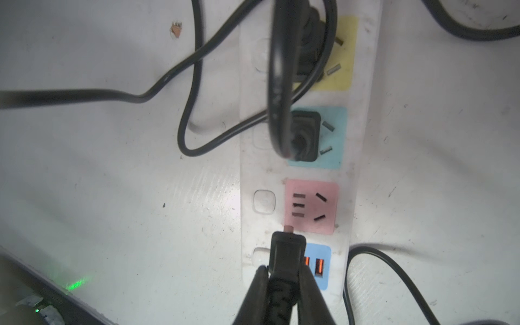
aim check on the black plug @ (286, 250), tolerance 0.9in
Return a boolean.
True
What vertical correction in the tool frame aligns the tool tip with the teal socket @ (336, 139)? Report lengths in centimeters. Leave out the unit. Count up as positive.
5.3
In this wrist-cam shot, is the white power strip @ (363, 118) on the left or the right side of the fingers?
right
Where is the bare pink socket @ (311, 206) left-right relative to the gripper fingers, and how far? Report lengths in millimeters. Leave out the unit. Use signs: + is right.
23
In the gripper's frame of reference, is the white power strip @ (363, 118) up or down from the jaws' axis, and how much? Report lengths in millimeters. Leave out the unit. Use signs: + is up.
65
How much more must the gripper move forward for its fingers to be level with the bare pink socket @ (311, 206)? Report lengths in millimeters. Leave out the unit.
38
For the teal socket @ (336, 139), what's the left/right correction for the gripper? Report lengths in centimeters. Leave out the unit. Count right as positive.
3.6
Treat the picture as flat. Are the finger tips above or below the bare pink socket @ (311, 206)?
Below
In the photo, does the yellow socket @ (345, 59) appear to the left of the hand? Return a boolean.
False
